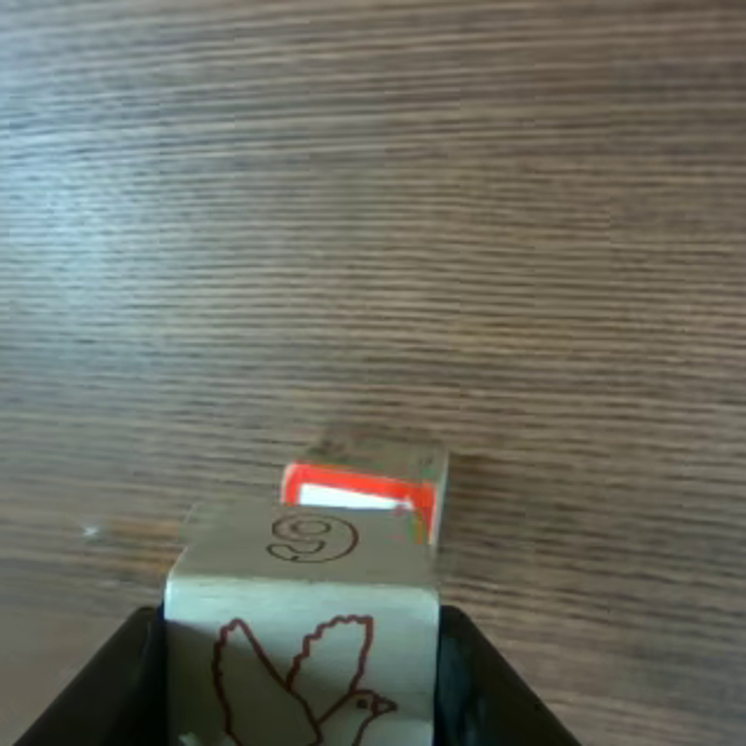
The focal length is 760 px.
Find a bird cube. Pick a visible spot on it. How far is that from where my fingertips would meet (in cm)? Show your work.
Where the fingertips would meet: pixel (301, 643), depth: about 9.5 cm
Bird cube: pixel (301, 599), depth: about 8.3 cm
Forward = object depth - fingertip depth = 8.3 - 9.5 = -1.2 cm
Right of the fingertips: about 0.0 cm
Down from the fingertips: about -0.9 cm
Total distance = sqrt(forward^2 + right^2 + down^2) = sqrt((-1.2)^2 + 0.0^2 + (-0.9)^2) = 1.5 cm
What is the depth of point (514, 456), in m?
0.167
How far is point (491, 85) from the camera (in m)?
0.158
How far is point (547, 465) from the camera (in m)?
0.165
